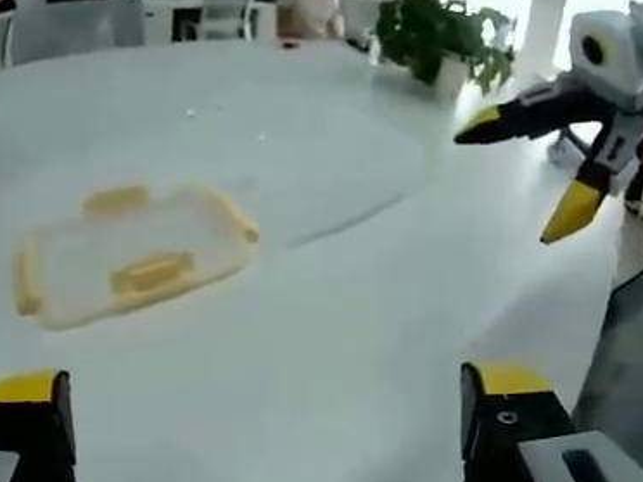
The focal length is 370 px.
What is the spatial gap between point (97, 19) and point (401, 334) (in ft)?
3.83

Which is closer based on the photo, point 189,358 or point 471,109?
point 189,358

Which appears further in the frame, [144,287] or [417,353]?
[417,353]

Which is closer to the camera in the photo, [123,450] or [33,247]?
[123,450]

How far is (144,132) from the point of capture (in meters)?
0.43

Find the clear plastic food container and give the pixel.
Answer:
[133, 251]

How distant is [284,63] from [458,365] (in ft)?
2.72

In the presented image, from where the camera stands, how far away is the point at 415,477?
179mm

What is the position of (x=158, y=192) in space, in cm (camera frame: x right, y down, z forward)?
(-16.1, -4.6, 33.6)

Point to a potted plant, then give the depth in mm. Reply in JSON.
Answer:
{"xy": [441, 33], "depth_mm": 693}

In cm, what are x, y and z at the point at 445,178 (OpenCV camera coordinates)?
(17.2, -8.2, 48.3)

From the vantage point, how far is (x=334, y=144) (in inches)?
19.75

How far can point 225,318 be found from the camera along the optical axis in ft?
0.80

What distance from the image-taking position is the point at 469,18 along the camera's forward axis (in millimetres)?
705

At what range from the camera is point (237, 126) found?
0.49 metres

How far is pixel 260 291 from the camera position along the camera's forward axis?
0.888ft

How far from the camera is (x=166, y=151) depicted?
0.41 metres

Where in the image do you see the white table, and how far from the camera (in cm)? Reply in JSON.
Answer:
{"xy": [277, 425], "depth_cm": 19.3}

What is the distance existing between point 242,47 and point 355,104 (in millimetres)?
506

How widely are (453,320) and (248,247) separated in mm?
182
